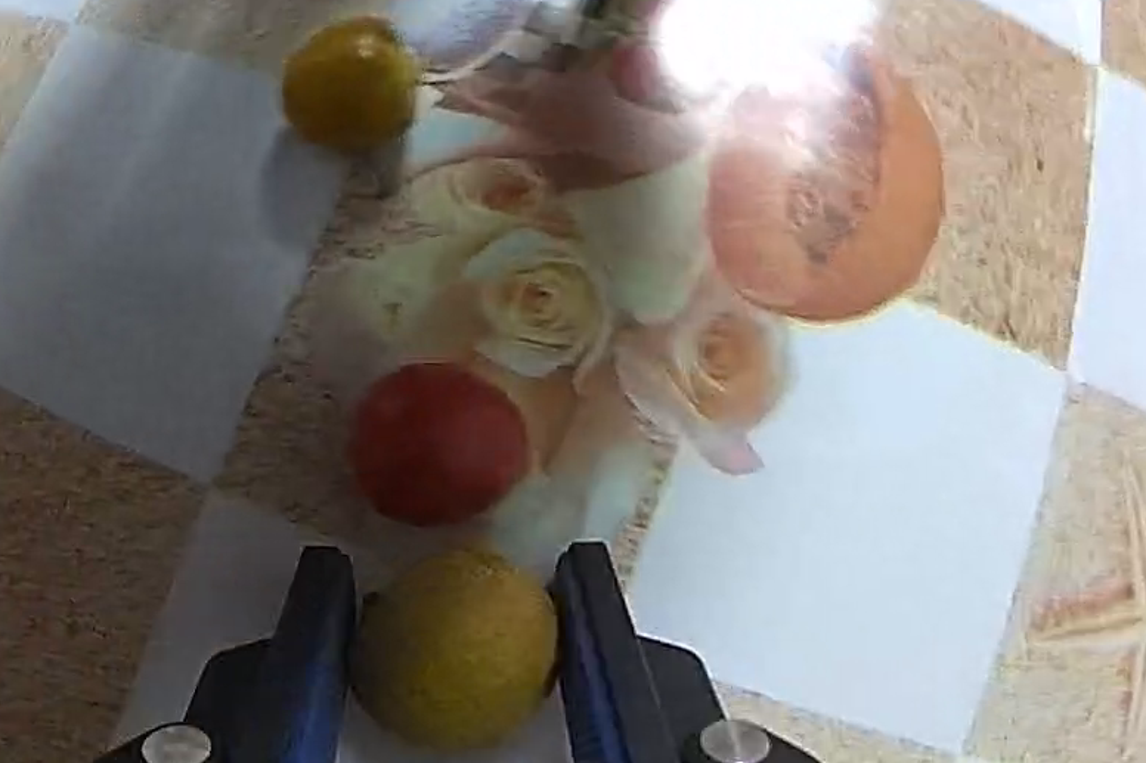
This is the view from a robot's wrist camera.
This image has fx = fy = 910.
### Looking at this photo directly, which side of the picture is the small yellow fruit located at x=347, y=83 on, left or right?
Left

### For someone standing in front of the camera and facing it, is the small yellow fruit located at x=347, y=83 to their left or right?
Right

